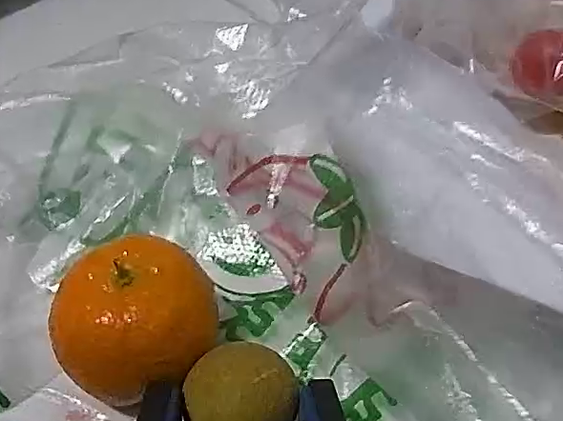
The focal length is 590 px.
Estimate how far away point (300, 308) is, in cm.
14.9
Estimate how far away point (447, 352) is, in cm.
11.1
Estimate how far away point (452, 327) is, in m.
0.11
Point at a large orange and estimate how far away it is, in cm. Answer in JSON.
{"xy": [132, 313], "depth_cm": 12.3}
